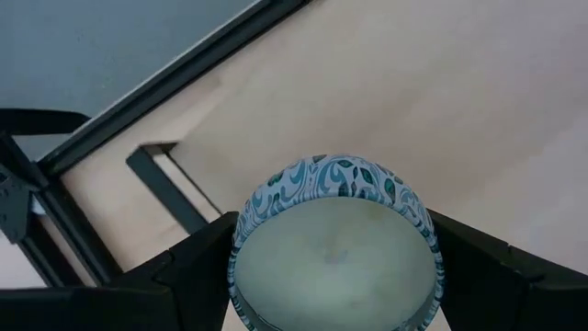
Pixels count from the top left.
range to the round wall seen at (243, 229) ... 82 millimetres
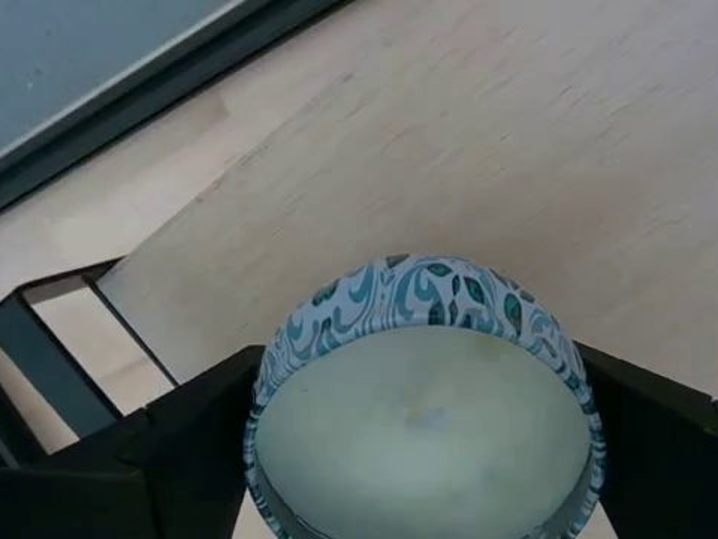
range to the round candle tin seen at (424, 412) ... 87 millimetres
